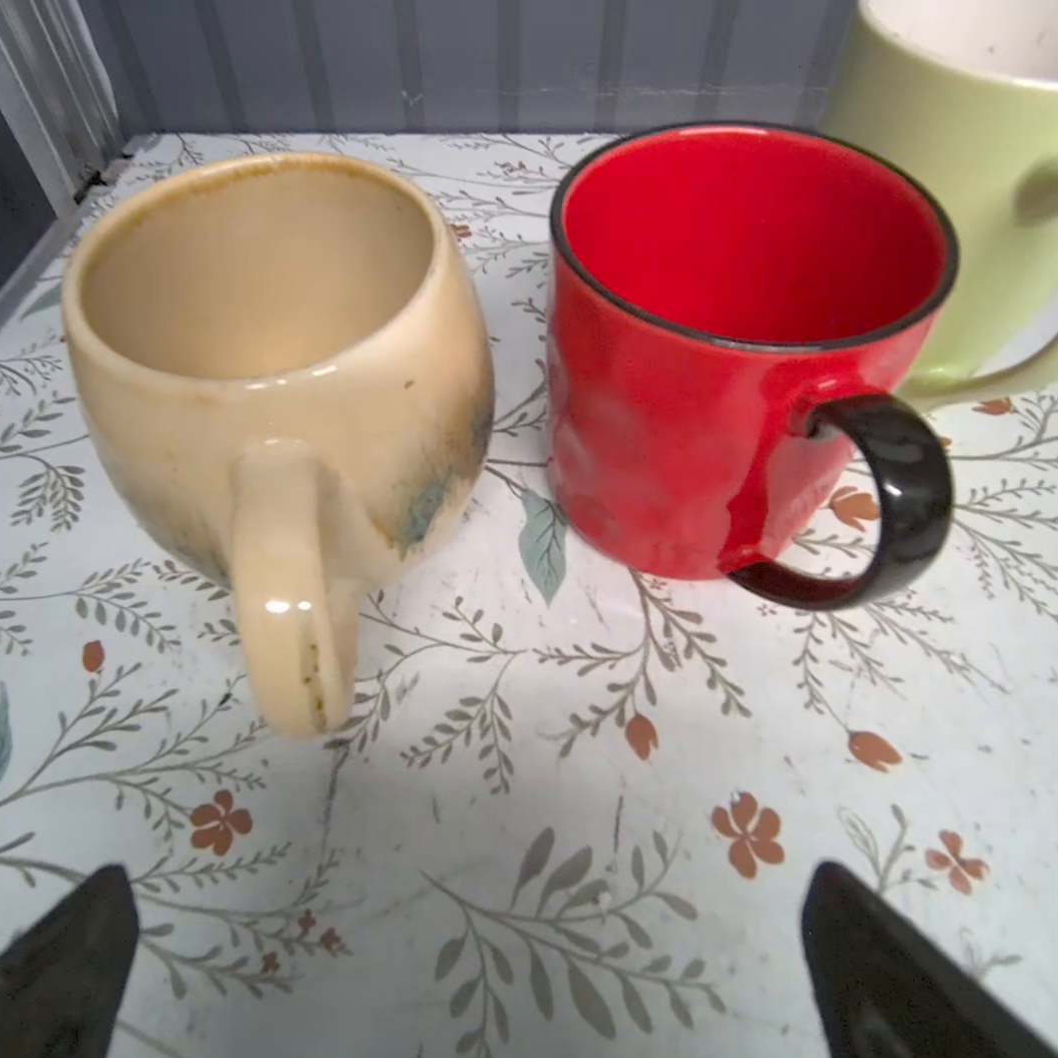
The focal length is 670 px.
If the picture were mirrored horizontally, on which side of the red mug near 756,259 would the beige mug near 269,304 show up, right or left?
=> right
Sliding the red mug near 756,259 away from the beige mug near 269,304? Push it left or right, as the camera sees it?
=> right
